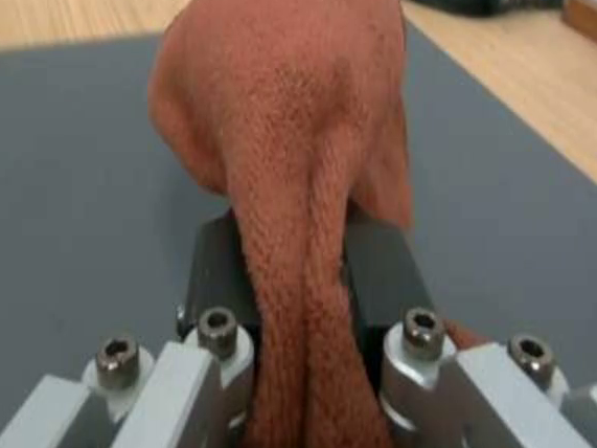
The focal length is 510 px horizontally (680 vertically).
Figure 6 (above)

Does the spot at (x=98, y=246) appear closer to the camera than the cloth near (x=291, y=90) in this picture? No
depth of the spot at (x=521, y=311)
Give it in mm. 275
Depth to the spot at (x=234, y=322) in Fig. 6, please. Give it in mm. 94
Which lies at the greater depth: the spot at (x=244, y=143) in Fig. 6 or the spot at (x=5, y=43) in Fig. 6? spot at (x=5, y=43) in Fig. 6
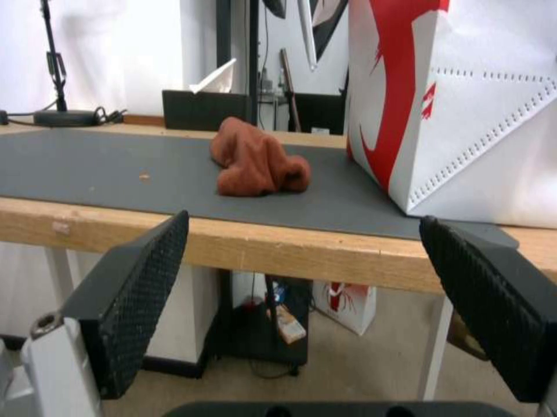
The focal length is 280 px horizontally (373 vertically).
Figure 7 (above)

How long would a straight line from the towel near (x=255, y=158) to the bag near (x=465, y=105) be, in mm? 201
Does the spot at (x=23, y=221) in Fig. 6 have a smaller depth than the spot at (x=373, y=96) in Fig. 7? Yes
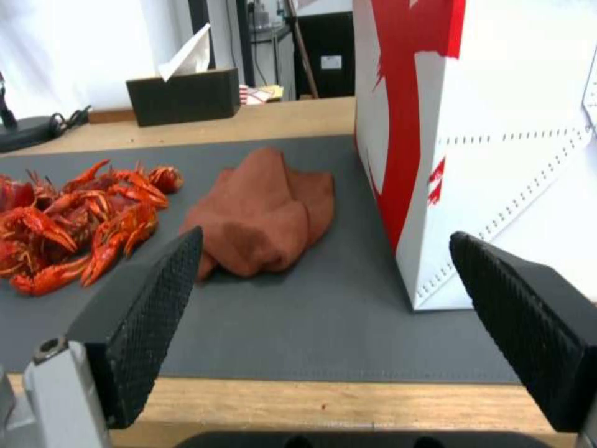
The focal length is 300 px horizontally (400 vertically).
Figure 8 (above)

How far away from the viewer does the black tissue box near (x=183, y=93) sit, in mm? 681
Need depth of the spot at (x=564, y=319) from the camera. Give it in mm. 76
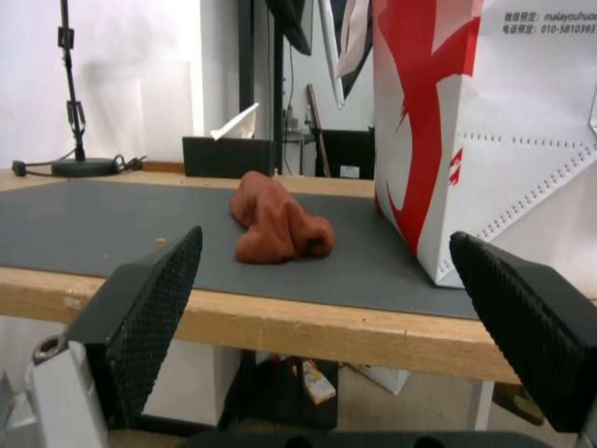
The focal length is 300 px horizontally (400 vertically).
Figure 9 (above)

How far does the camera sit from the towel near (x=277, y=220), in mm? 314
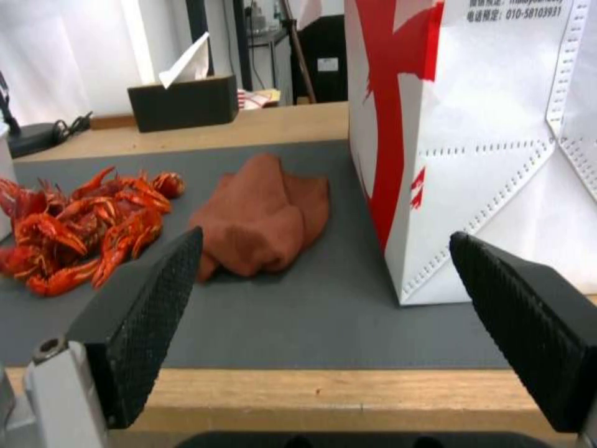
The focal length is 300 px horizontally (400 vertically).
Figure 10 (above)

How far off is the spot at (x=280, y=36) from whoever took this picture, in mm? 2071
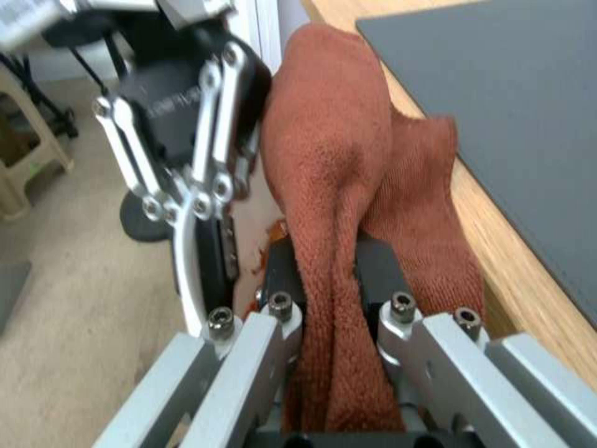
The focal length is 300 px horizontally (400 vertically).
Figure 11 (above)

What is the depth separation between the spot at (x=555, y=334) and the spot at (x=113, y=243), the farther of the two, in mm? 1188
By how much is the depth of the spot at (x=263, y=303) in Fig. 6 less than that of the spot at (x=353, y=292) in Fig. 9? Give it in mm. 158
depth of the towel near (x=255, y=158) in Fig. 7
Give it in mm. 306
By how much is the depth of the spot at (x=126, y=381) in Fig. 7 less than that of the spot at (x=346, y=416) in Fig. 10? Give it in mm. 118
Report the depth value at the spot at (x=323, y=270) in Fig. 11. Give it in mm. 101
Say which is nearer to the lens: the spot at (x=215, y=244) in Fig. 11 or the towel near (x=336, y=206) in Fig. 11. towel near (x=336, y=206) in Fig. 11
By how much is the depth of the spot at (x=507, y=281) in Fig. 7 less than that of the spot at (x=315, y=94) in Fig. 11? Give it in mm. 57
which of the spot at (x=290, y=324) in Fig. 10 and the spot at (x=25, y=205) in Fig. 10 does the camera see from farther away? spot at (x=25, y=205) in Fig. 10
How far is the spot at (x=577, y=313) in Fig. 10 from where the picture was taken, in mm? 77
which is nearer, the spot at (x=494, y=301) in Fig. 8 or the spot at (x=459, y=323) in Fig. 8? spot at (x=494, y=301) in Fig. 8
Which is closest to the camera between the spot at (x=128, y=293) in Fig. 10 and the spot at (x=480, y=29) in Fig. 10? spot at (x=128, y=293) in Fig. 10
